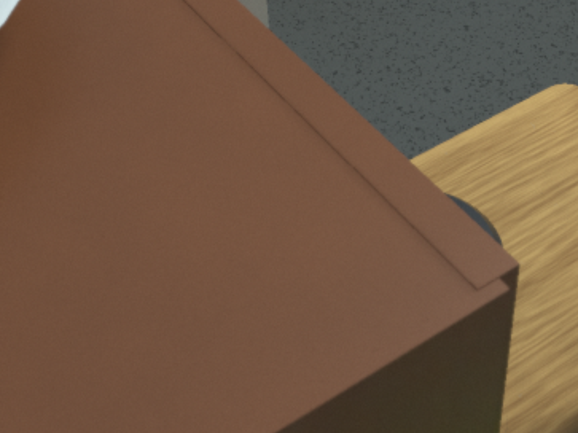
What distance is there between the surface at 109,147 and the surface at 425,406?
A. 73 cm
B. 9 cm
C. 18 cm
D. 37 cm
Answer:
B
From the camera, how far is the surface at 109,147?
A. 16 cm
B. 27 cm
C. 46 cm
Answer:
B
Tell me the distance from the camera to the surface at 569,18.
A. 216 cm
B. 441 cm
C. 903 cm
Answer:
A
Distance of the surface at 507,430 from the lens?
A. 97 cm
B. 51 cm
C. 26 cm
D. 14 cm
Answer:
B
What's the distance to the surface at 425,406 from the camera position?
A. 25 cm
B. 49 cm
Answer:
A
